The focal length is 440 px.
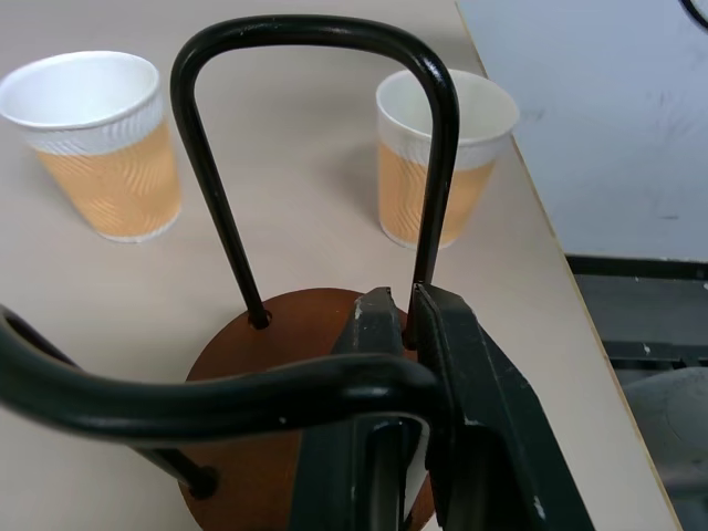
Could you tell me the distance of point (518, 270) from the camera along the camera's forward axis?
265mm

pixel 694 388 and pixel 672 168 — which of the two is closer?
pixel 694 388

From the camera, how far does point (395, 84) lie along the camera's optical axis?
239mm

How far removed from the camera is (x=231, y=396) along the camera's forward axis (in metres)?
0.054

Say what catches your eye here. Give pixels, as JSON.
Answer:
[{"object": "disc", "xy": [287, 331]}]

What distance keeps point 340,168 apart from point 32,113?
180 millimetres

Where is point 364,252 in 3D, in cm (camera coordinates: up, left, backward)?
(0.9, -0.7, -26.7)

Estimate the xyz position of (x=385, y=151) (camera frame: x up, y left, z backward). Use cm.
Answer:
(6.2, -1.7, -23.3)

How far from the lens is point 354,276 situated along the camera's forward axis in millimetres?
256

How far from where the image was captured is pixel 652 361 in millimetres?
886

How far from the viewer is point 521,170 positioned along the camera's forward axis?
32.5 centimetres

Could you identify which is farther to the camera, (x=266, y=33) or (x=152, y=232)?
(x=152, y=232)

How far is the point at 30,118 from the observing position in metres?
0.211

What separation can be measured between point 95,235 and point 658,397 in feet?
1.465

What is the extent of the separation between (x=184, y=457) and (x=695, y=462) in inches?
15.20

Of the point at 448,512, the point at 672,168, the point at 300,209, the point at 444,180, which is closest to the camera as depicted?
the point at 448,512

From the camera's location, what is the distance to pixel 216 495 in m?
0.132

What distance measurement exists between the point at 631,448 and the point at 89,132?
11.33 inches
